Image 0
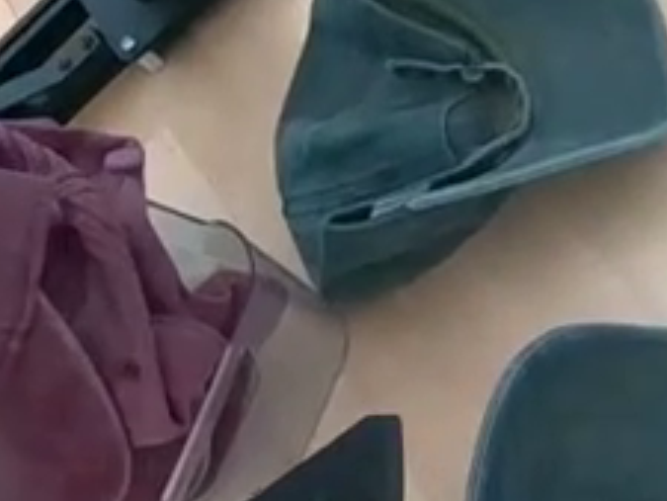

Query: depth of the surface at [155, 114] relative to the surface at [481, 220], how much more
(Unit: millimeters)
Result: Around 158 millimeters
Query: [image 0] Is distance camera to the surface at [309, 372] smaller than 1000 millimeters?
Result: Yes
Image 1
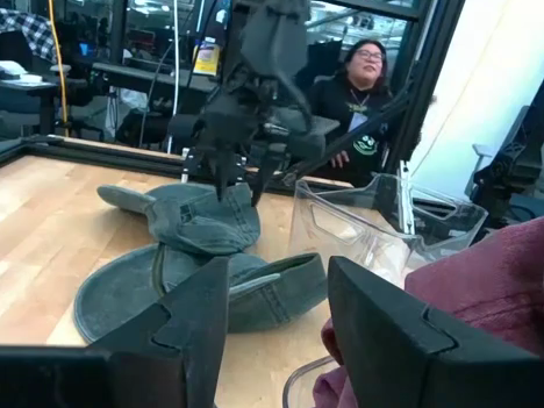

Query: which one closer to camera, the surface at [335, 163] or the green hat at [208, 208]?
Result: The green hat at [208, 208]
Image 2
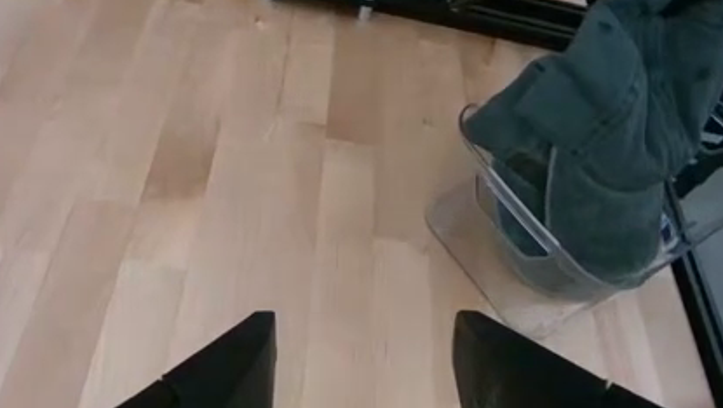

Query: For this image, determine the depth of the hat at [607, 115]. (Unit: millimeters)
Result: Around 353 millimeters
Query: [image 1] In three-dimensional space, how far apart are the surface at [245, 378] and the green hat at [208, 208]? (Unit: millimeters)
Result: Around 218 millimeters
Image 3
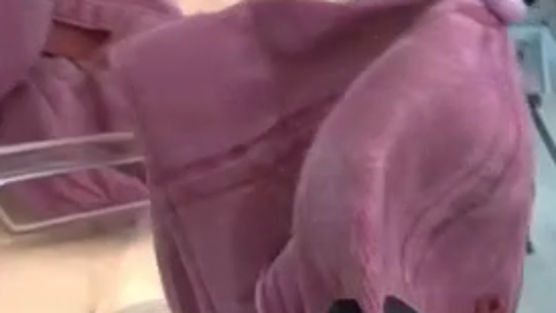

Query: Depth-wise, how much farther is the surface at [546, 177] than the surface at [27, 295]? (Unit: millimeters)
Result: Around 2225 millimeters
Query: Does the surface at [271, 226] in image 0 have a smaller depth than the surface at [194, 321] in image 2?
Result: No
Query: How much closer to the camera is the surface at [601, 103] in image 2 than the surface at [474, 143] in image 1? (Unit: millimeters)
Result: 3275 millimeters
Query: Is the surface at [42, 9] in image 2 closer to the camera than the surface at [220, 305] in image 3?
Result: No
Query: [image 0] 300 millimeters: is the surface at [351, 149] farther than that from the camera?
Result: Yes
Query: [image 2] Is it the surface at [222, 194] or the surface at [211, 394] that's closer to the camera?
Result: The surface at [211, 394]
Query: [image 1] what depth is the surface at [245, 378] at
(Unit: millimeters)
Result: Around 315 millimeters
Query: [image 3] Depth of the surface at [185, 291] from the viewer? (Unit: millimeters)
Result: Around 156 millimeters
